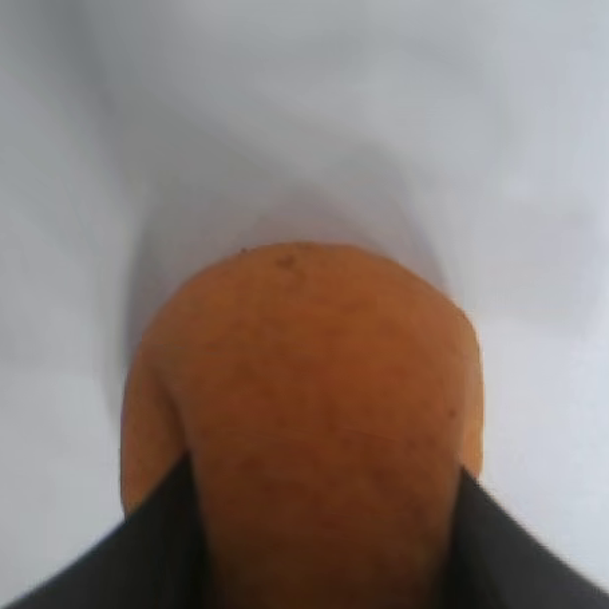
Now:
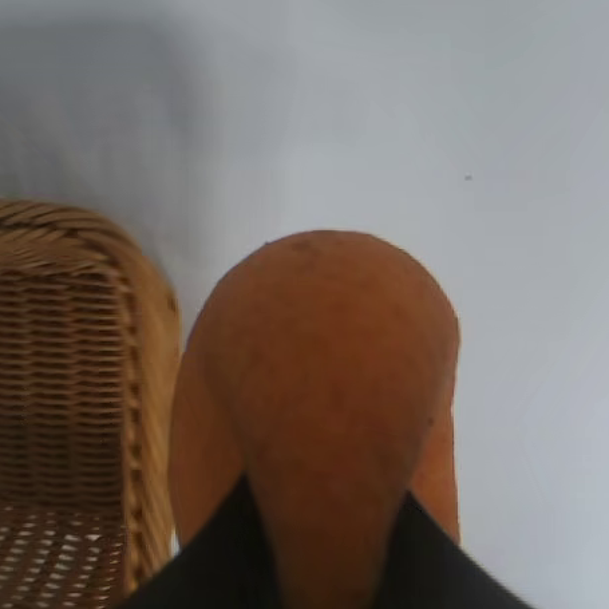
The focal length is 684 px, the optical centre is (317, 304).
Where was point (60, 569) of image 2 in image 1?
out of view
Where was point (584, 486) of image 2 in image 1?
out of view
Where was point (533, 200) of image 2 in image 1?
out of view
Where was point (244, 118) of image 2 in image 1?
out of view
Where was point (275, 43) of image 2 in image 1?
out of view
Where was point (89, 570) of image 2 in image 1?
out of view
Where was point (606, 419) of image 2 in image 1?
out of view
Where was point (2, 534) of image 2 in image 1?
out of view
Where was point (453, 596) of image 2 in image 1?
on the gripper
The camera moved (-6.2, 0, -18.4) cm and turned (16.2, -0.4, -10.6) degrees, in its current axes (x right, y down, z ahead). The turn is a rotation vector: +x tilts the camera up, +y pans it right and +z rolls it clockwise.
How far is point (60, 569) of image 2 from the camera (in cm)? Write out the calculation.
Same point in image 1: out of view, so can't triangulate
Estimated depth ≈ 32.0 cm
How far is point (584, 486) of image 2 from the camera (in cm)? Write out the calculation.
Same point in image 1: out of view, so can't triangulate
Estimated depth ≈ 31.7 cm
